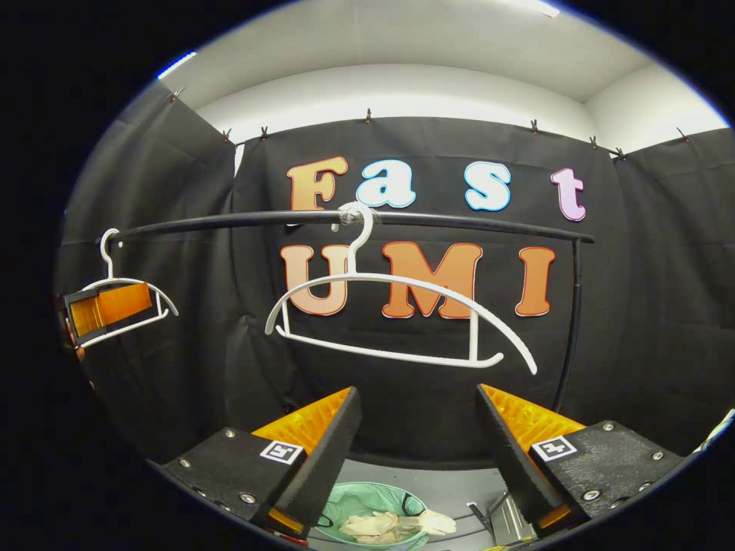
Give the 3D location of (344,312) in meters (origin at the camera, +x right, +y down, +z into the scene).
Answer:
(-0.097, 0.174, 1.004)

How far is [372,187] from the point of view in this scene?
0.978 m

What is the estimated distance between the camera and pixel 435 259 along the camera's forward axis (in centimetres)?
91.5

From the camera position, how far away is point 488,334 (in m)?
0.872

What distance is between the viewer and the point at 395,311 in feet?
3.095

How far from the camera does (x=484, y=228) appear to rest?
0.317 metres

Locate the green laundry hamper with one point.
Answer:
(351, 501)

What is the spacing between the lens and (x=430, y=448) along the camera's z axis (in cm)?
93.5

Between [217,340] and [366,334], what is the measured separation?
68.8 cm

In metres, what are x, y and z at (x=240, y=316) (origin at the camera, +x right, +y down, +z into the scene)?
(-0.642, 0.218, 1.074)

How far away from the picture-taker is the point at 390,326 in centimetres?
95.6

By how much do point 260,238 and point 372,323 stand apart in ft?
2.424

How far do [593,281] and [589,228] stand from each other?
287mm

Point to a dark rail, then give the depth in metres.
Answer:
(458, 220), 0.309 metres

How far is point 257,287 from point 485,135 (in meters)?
1.385

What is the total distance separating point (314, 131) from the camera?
1054 mm

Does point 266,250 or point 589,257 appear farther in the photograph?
point 266,250

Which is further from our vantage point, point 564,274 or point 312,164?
point 312,164
